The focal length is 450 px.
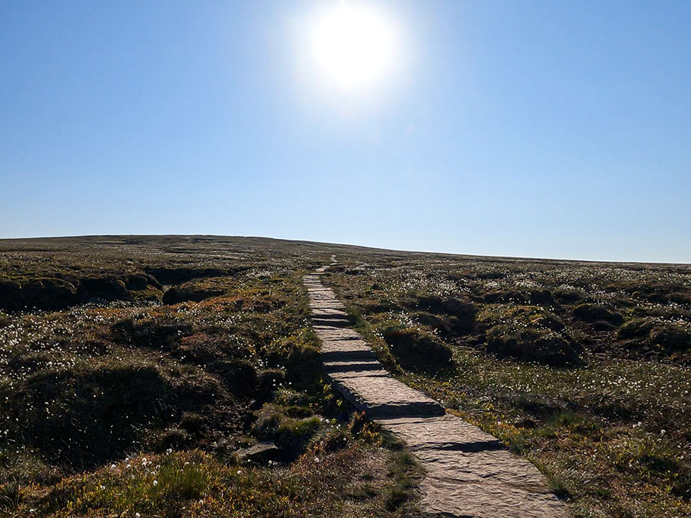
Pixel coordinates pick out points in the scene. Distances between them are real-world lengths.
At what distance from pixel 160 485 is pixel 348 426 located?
13.1 feet

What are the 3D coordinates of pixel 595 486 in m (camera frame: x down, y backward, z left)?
(3.52, -6.88, -3.86)

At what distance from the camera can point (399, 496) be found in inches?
253

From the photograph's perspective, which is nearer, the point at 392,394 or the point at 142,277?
the point at 392,394

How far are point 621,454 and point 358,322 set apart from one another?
11464 mm

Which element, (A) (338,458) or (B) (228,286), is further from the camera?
(B) (228,286)

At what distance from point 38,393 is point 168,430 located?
3198 millimetres

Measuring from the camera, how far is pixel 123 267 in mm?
34688

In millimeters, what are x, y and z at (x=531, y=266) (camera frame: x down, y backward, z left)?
(689, -42281, -17606)

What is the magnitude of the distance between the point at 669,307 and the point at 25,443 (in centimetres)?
2541

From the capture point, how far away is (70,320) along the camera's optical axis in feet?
53.9

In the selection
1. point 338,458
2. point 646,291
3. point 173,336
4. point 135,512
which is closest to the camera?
point 135,512

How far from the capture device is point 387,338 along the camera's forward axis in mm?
16484

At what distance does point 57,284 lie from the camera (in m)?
27.0

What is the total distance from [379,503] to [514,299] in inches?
804

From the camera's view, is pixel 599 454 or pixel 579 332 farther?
pixel 579 332

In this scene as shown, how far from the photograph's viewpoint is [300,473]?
721 cm

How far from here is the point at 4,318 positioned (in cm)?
1839

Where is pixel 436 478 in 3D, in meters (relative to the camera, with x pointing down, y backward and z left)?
(3.46, -7.03, -1.43)

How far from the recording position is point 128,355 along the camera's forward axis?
40.9 ft

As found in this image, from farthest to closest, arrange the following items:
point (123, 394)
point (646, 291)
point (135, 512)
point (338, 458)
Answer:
1. point (646, 291)
2. point (123, 394)
3. point (338, 458)
4. point (135, 512)

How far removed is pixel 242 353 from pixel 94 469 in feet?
19.6

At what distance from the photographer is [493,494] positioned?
6.59 m
